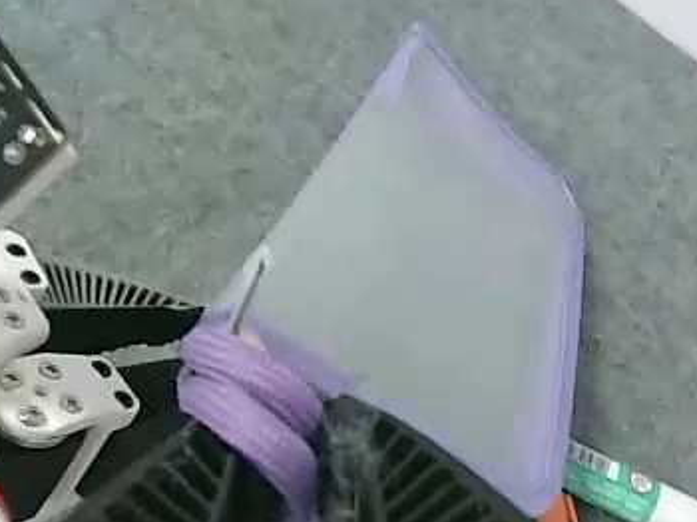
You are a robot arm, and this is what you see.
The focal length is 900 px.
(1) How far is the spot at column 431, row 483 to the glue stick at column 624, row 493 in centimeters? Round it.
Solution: 26 cm
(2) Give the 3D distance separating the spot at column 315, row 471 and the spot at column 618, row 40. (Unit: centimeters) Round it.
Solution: 46 cm
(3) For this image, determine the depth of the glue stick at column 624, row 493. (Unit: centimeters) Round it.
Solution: 35 cm
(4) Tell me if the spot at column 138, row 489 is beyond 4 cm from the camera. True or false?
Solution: true
